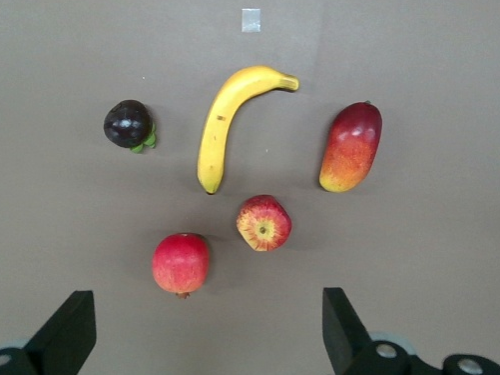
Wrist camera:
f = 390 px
**how much further does the gripper need to advance to be level with the apple at (x=264, y=224)**
31.6 cm

**The banana at (x=249, y=82): offset from the fingertips, in the hand frame?**
2.6 cm to the right, then 11.9 cm up, then 32.9 cm forward

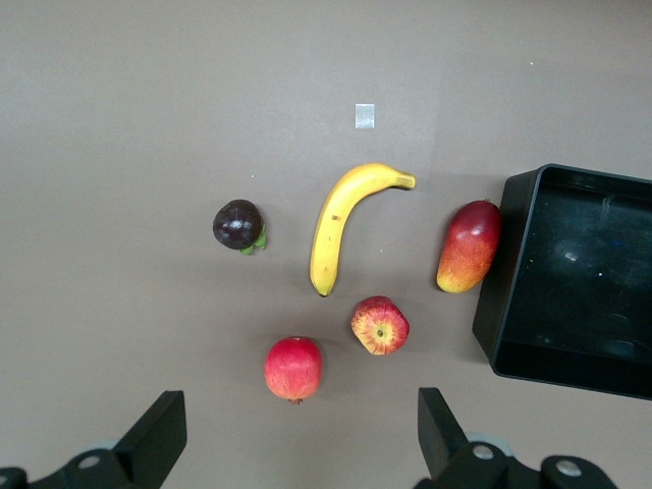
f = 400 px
**how much further does the gripper need to advance to be level with the banana at (x=368, y=178)**
32.2 cm

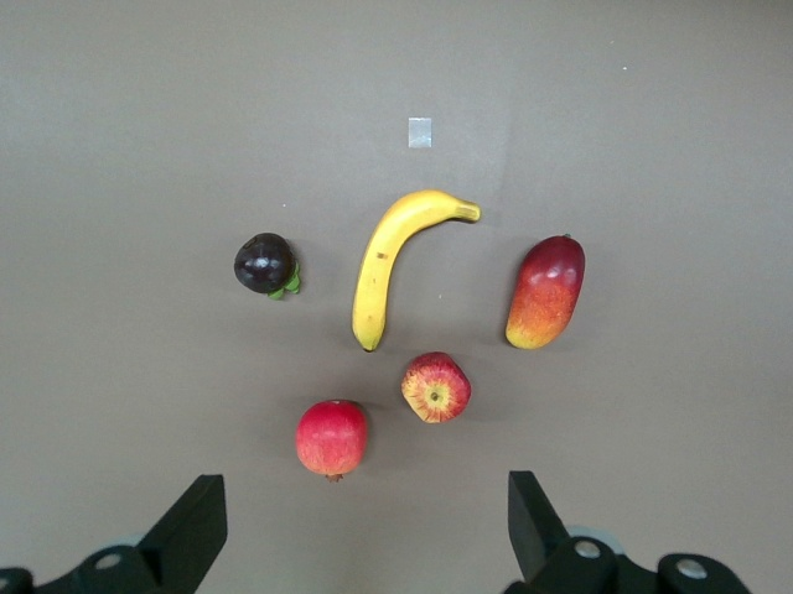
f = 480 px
**how much further does the gripper need to advance to be level with the banana at (x=416, y=210)**
32.2 cm

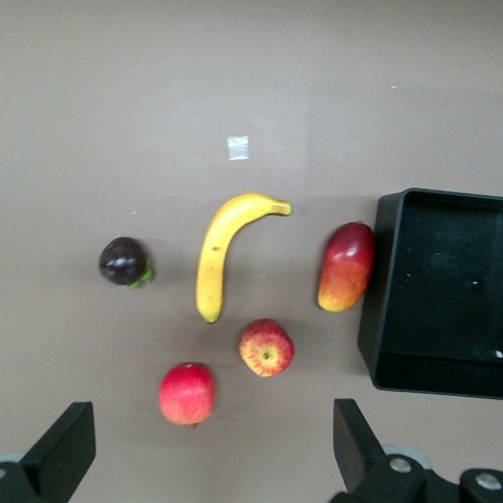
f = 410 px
**how much further does the gripper need to advance to be level with the banana at (x=244, y=209)**
35.4 cm

